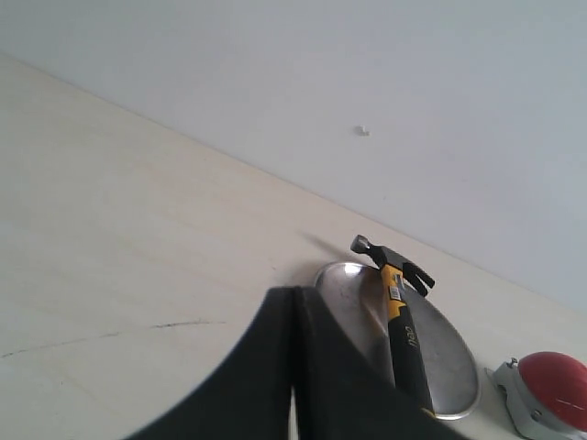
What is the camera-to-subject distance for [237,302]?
1.381 ft

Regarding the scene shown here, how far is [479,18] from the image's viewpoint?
0.556 metres

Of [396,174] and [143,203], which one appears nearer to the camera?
[143,203]

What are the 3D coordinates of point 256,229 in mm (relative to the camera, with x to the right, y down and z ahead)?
(-43, 36, 539)

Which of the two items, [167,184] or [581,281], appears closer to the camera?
[167,184]

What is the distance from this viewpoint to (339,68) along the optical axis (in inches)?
23.49

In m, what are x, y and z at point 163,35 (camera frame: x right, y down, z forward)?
(-0.166, -0.212, 0.588)

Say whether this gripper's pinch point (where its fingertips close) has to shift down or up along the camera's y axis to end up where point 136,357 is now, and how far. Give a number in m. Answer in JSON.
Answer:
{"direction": "down", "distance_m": 0.082}

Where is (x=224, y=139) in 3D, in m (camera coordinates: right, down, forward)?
(-0.099, -0.087, 0.659)

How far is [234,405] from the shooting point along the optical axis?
6.6cm

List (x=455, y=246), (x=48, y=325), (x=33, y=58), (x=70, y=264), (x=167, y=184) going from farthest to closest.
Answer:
1. (x=455, y=246)
2. (x=33, y=58)
3. (x=167, y=184)
4. (x=70, y=264)
5. (x=48, y=325)

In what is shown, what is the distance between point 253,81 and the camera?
0.612m

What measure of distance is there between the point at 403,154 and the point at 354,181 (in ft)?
0.268

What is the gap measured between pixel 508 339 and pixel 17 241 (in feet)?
1.888

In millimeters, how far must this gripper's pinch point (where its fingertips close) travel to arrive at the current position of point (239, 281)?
334

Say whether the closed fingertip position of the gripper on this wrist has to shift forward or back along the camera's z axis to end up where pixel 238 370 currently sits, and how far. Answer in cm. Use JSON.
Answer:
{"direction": "back", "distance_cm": 4.2}

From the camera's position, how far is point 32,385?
0.278 metres

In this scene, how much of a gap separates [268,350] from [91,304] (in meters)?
0.305

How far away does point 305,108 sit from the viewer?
62.8 cm

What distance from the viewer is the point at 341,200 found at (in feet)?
2.293

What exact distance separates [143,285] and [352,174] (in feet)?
1.245

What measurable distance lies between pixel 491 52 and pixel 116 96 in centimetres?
50.2

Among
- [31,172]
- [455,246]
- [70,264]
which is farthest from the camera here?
[455,246]

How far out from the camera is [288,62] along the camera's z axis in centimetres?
59.7

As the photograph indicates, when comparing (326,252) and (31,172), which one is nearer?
(31,172)

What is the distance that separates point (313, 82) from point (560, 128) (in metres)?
0.343

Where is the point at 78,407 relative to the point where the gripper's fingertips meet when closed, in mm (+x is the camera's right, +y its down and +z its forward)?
(-133, 96, 161)
